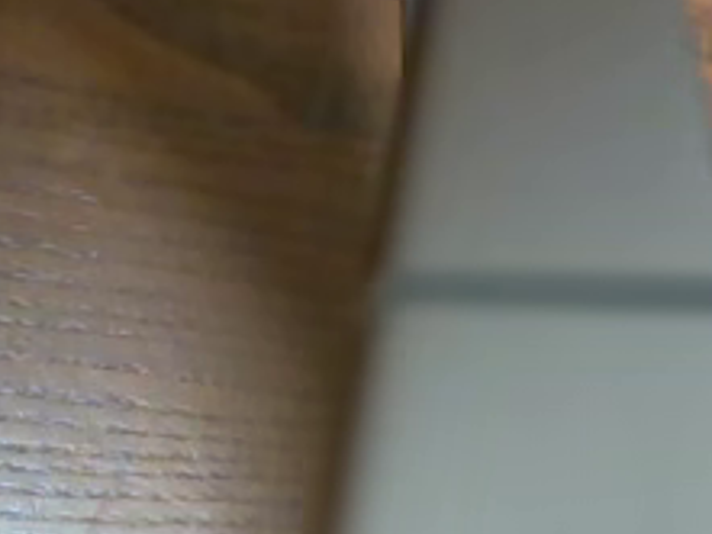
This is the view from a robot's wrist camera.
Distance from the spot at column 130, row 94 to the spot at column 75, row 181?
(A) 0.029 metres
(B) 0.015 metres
(B)
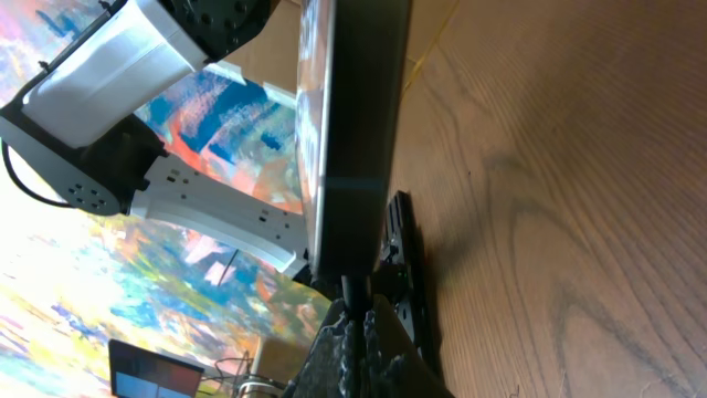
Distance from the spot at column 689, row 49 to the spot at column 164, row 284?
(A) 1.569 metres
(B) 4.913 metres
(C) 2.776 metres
(A)
